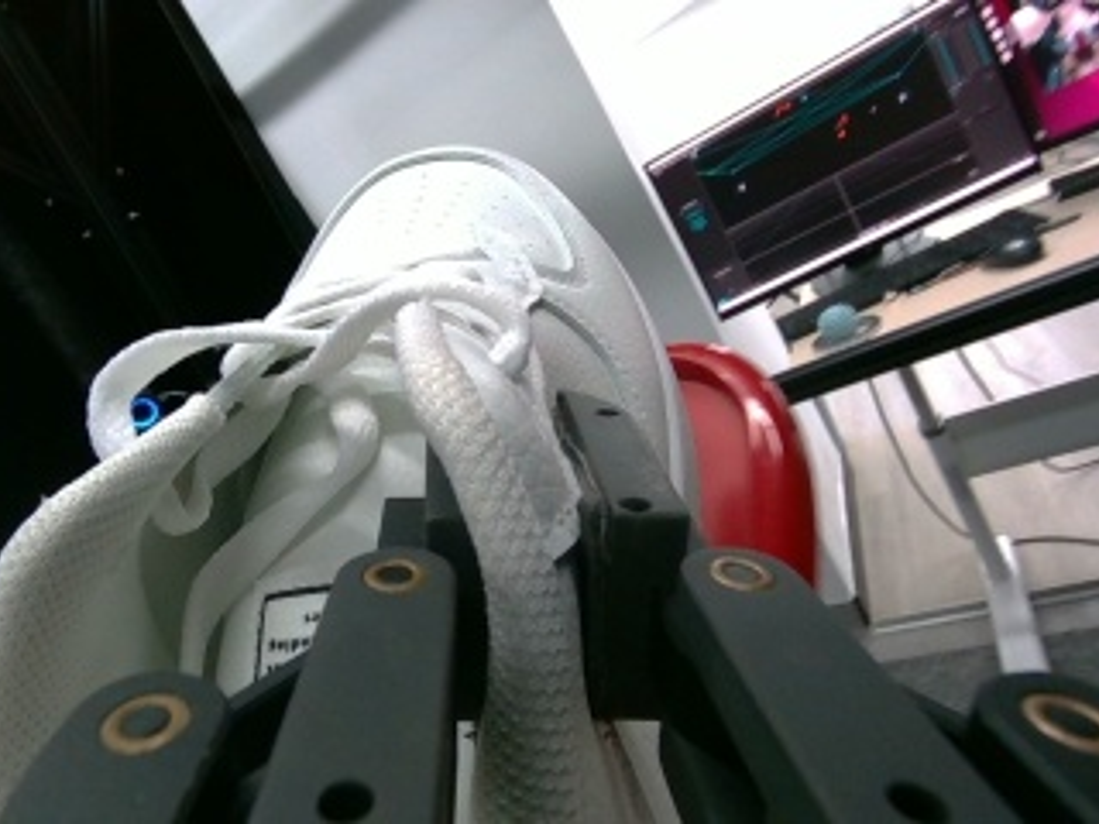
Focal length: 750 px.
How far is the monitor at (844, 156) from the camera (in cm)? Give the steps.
True size ≈ 34.5 cm
Opposite edges: (805, 78), (885, 238)
Apparent size = √((885 − 805)² + (238 − 78)²) = 179 px
Depth = focal length × true size / apparent size = 750 × 34.5 / 179 = 144.6 cm
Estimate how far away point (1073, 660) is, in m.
1.336
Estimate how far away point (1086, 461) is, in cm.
179.0
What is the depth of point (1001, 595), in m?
1.516
